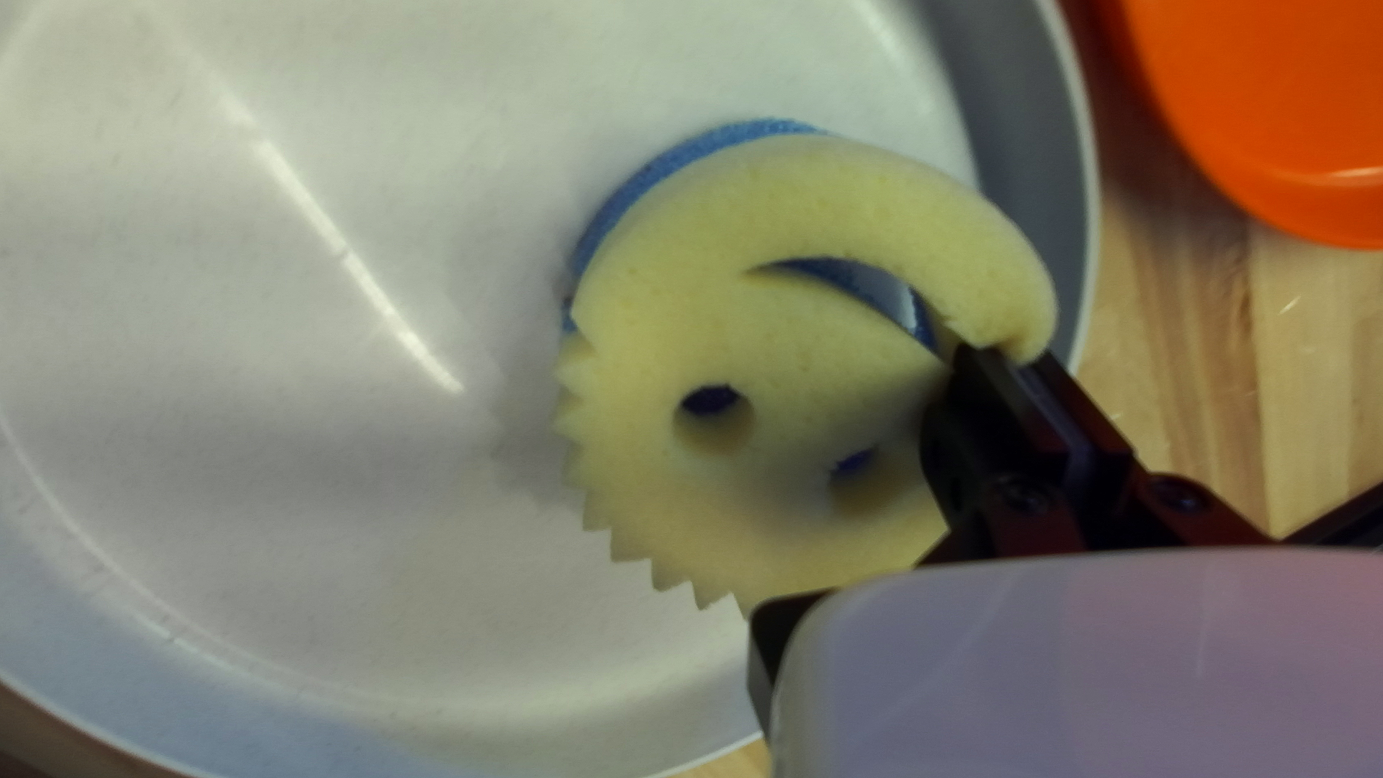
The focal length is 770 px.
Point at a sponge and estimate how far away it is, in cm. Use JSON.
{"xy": [750, 333], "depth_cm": 14.1}
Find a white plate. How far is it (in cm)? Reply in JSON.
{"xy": [287, 577], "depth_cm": 18.1}
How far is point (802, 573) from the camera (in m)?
0.167
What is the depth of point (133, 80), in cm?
13.3
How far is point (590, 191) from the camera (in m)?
0.162
